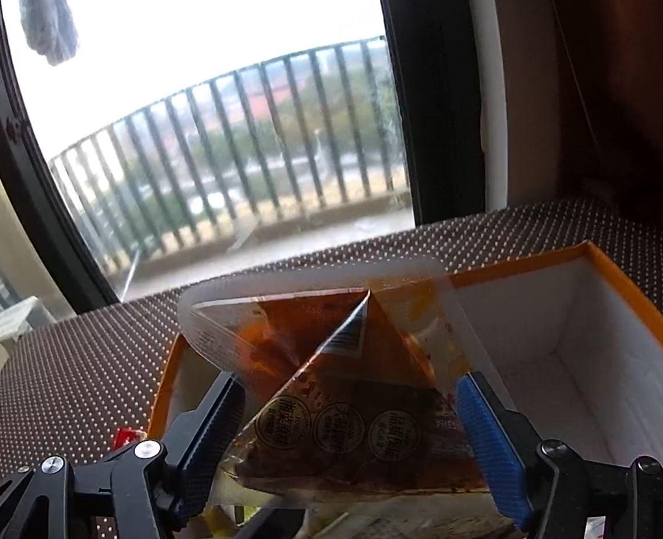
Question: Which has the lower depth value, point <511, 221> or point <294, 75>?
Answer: point <511, 221>

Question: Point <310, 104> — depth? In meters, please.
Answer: approximately 0.579 meters

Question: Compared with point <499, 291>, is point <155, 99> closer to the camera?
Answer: no

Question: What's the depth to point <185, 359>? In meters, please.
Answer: approximately 0.201 meters

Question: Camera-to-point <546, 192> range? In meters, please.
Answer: approximately 0.487 meters

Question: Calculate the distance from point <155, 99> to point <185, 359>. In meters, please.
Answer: approximately 0.536 meters

